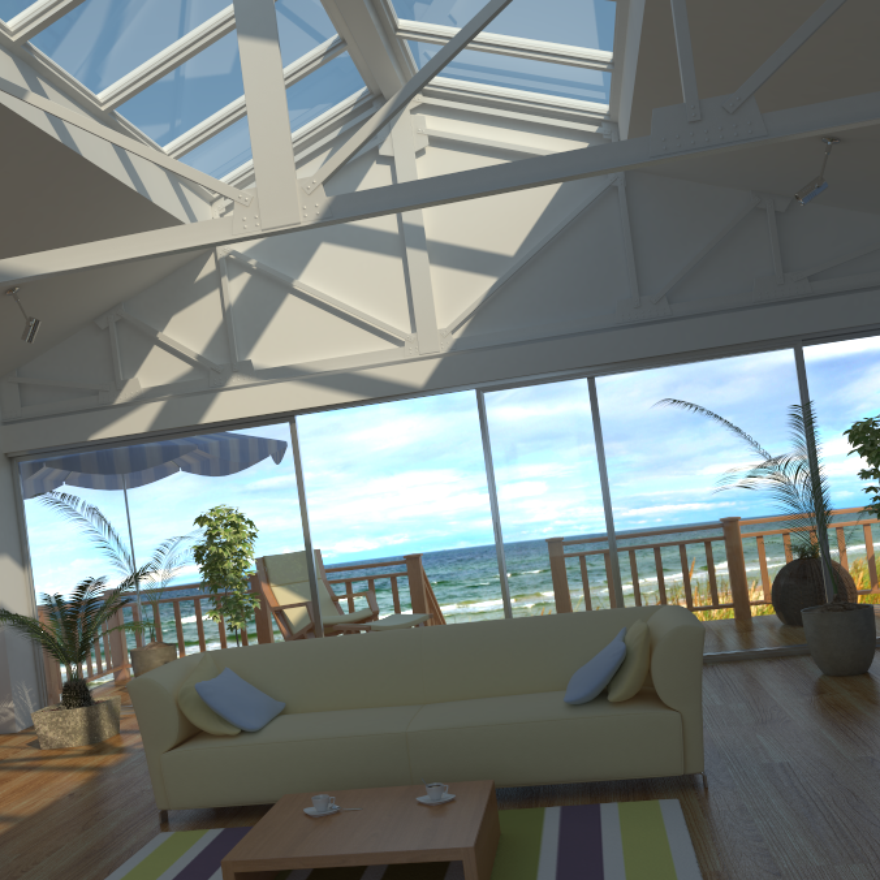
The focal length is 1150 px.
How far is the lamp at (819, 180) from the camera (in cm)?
610.9
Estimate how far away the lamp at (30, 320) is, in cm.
716.0
